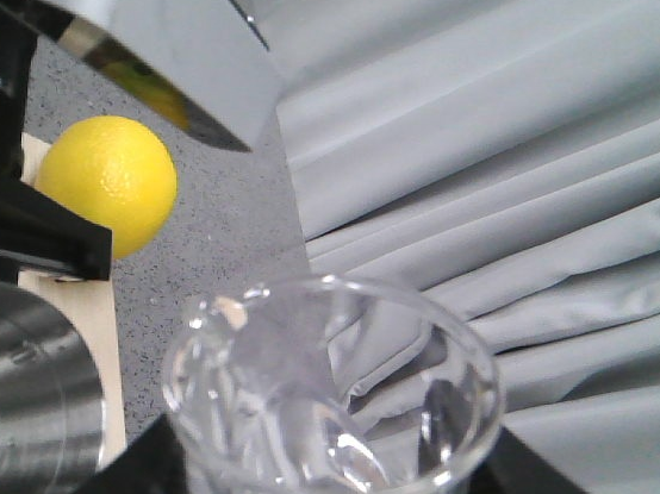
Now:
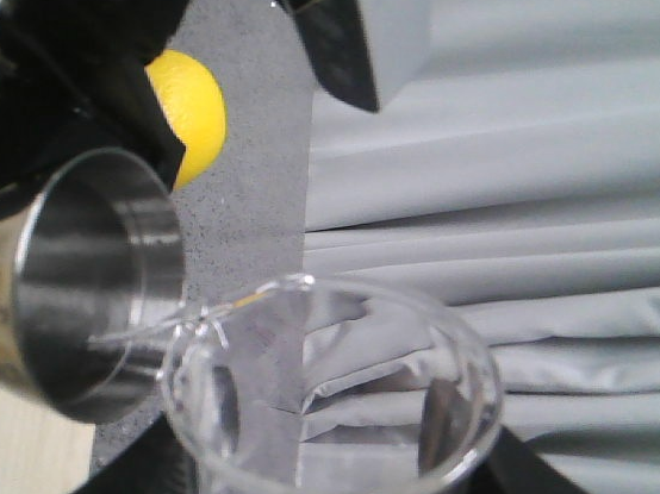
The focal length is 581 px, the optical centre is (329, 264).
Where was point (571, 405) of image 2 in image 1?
[607, 338]
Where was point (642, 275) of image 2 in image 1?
[644, 190]
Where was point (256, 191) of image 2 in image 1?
[243, 217]
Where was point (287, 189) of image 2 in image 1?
[275, 206]
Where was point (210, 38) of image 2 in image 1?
hidden
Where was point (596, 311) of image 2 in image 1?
[607, 238]
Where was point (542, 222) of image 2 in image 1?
[532, 165]
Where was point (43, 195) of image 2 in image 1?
moved
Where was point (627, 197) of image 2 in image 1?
[610, 115]
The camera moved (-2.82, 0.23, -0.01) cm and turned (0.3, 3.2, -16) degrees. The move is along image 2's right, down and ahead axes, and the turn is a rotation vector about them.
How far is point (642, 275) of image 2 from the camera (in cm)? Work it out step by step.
Match in image 1: (644, 190)
Lens distortion: small
Corrected for the turn = (644, 190) rotated by (-0.3, -3.2, 16) degrees = (611, 278)
Parallax in x = 611 - 642 = -31 px
Pixels from centre = 611 - 329 = 282 px
Depth = (focal length * move right - pixels from centre * move ahead) / parallax = (581 * (-2.82) - 282 * (-0.01)) / (-31) = (-1638.42 - (-2.82)) / (-31) = -1635.6 / (-31) = 52.8 cm
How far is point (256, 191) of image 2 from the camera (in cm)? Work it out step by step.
Match in image 1: (243, 217)
Lens distortion: small
Corrected for the turn = (243, 217) rotated by (-0.3, -3.2, 16) degrees = (226, 193)
Parallax in x = 226 - 256 = -30 px
Pixels from centre = 226 - 329 = -103 px
Depth = (focal length * move right - pixels from centre * move ahead) / parallax = (581 * (-2.82) - (-103) * (-0.01)) / (-30) = (-1638.42 - 1.03) / (-30) = -1639.45 / (-30) = 54.6 cm
